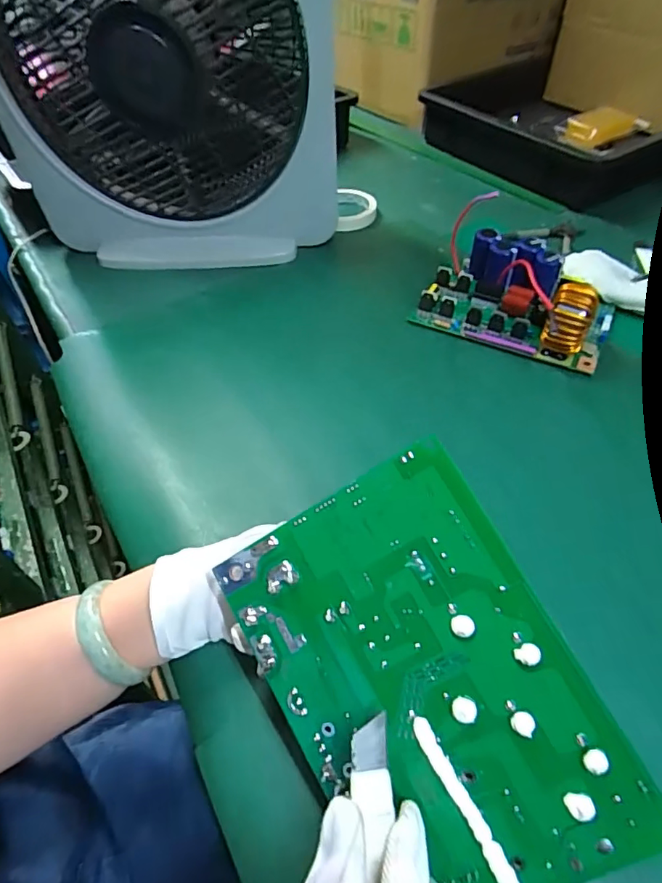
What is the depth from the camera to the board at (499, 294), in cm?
53.7
